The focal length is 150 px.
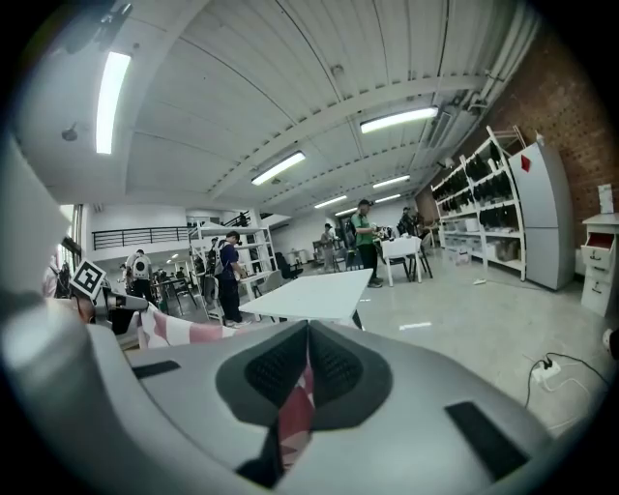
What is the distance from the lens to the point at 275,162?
278.8cm

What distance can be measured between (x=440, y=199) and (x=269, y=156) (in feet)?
14.599

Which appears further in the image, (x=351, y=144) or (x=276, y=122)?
(x=351, y=144)

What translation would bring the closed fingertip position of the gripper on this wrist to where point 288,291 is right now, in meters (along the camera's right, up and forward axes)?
(-0.155, -0.245, 0.876)

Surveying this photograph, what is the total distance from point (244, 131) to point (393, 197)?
529.1cm

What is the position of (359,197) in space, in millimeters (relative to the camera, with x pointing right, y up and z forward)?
(1800, 1944, 5213)

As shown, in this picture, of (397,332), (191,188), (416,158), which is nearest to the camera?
(397,332)

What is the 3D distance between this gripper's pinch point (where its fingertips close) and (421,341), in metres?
1.571

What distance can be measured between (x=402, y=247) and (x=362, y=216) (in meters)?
0.918

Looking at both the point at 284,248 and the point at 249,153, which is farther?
the point at 284,248

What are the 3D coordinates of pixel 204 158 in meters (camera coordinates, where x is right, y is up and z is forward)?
(-1.861, 1.576, 1.938)

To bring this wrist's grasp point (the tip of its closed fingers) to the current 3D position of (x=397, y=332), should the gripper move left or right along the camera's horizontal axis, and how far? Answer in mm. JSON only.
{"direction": "right", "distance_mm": 905}

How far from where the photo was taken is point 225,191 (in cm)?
334.9

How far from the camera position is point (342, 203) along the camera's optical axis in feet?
17.796

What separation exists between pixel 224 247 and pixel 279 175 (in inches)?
89.87

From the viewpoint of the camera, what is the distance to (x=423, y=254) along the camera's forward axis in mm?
2204

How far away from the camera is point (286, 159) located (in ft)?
7.273

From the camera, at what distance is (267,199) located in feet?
15.420

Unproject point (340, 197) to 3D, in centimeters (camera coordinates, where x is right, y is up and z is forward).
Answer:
(104.1, 183.8, 500.7)

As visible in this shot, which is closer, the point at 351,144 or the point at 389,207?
the point at 351,144

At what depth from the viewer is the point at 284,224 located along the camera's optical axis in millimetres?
5675

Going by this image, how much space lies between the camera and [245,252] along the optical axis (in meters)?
5.976

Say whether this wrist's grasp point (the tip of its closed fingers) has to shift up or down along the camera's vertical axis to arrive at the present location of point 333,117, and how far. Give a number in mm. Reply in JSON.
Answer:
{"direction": "up", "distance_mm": 1935}

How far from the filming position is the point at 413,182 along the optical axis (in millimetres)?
4652

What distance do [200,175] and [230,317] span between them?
2.798 m

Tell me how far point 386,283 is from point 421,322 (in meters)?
1.420

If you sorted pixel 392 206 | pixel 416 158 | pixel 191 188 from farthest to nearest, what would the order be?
pixel 392 206 → pixel 416 158 → pixel 191 188
